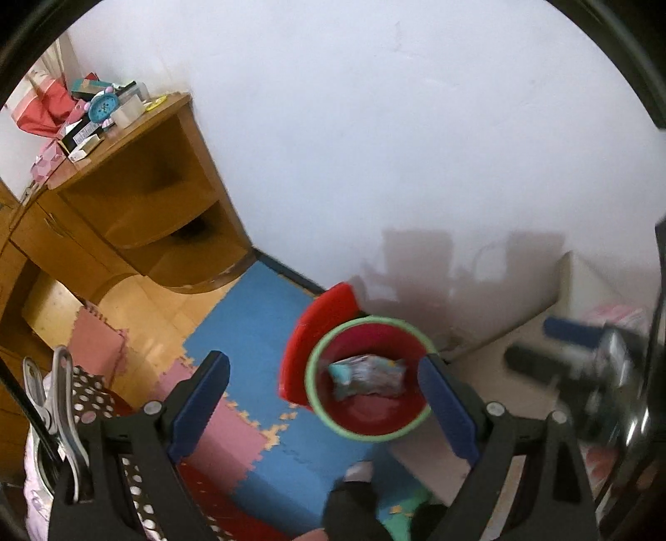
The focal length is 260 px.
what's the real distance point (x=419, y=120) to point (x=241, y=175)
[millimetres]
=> My estimate is 495 millimetres.
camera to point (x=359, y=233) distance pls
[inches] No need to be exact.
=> Looks like 21 inches.
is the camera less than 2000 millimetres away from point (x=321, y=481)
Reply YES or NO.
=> YES.
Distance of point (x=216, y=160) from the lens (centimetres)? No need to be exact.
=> That's 61 centimetres.
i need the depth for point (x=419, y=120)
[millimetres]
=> Around 246 millimetres.
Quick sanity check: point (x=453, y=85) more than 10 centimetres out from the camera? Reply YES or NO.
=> YES.
